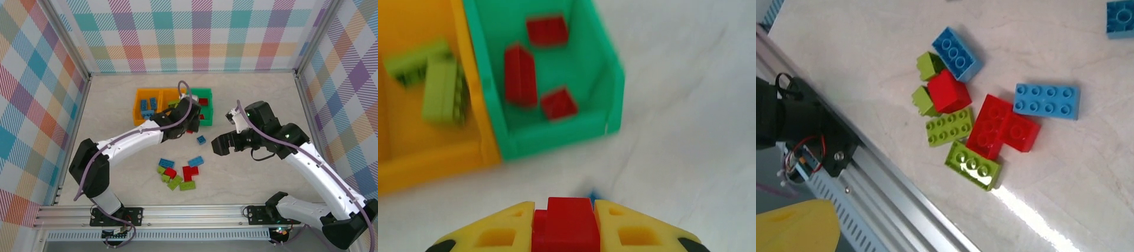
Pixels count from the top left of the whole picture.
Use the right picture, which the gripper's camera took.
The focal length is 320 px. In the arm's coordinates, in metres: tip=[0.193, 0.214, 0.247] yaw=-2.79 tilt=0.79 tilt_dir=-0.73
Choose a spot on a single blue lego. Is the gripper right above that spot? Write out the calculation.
Single blue lego: pixel (1126, 17)
Where the gripper would land: (1103, 178)
Error right in the picture ≈ 0.035 m
Error up in the picture ≈ 0.146 m
Picture right, in the arm's axes = (cos(yaw), sin(yaw)) = (cos(-2.79), sin(-2.79)) = (-0.939, -0.344)
Picture up, in the arm's axes = (-sin(yaw), cos(yaw)) = (0.344, -0.939)
Move = error right × picture right + error up × picture up = 0.035 × (-0.939, -0.344) + 0.146 × (0.344, -0.939) = (0.017, -0.149) m
Target = tip + move = (0.193, 0.214) + (0.017, -0.149) = (0.210, 0.065) m
Distance to move = √(0.017² + (-0.149)²) = 0.150 m
Lined up (within 0.02 m)? 0.150 ≥ 0.02, so no
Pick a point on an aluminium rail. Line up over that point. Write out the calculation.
Aluminium rail: pixel (897, 190)
Where the gripper would land: (1103, 178)
Error right in the picture ≈ -0.257 m
Error up in the picture ≈ -0.018 m
Picture right, in the arm's axes = (cos(yaw), sin(yaw)) = (cos(-2.79), sin(-2.79)) = (-0.939, -0.344)
Picture up, in the arm's axes = (-sin(yaw), cos(yaw)) = (0.344, -0.939)
Move = error right × picture right + error up × picture up = -0.257 × (-0.939, -0.344) + (-0.018) × (0.344, -0.939) = (0.235, 0.105) m
Target = tip + move = (0.193, 0.214) + (0.235, 0.105) = (0.428, 0.319) m
Distance to move = √(0.235² + 0.105²) = 0.257 m
Lined up already (within 0.02 m)? 0.257 ≥ 0.02, so no
